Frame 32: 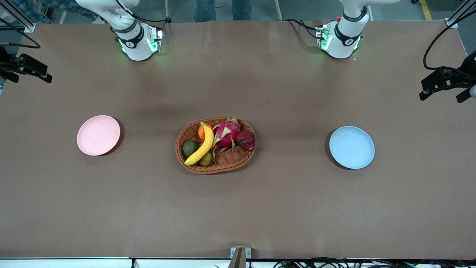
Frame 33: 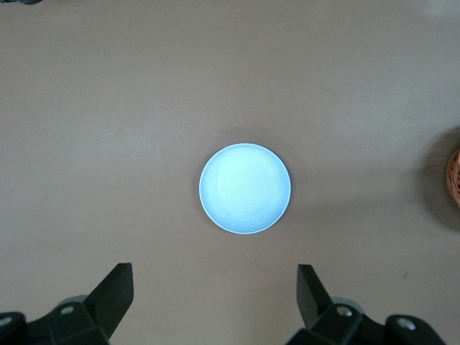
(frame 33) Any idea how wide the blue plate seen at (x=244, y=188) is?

0.202 meters

